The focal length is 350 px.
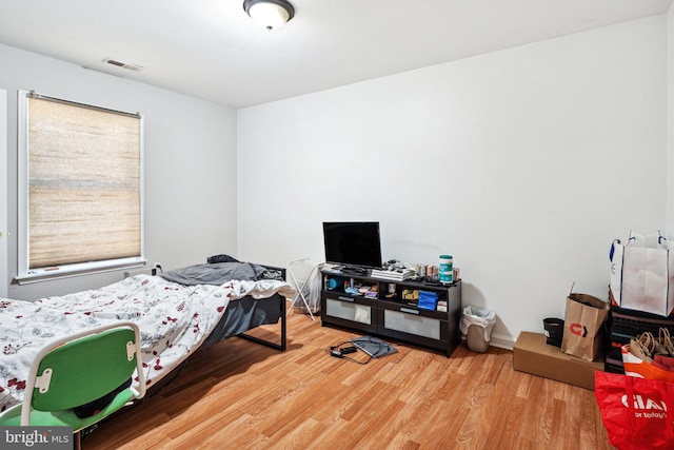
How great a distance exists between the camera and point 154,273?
157 inches

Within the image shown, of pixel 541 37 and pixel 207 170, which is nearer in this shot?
pixel 541 37

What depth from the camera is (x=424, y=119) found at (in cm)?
354

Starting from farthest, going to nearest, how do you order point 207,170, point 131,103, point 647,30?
point 207,170
point 131,103
point 647,30

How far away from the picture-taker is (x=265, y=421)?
84.3 inches

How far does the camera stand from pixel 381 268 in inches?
138

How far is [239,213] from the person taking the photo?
5234 mm

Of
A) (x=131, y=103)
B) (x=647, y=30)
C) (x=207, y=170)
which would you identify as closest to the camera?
(x=647, y=30)

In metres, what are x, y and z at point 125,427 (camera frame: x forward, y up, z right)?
(2.07, -1.20, -1.25)

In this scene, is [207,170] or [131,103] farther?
[207,170]

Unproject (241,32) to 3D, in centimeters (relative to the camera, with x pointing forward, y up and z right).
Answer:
(280, 155, -76)

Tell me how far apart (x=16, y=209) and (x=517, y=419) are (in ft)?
14.3

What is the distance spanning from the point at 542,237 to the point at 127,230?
422 centimetres

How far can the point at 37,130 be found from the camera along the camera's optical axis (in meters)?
3.24

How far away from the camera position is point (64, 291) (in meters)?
3.51

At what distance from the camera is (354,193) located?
406 centimetres

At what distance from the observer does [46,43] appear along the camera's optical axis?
303cm

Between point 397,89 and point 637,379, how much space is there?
3079 millimetres

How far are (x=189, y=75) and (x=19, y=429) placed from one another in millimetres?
3433

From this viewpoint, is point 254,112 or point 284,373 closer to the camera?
point 284,373

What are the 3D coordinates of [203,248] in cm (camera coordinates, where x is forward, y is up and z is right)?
(477, -32, -182)

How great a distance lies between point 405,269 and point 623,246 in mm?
1685

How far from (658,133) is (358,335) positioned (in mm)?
2960
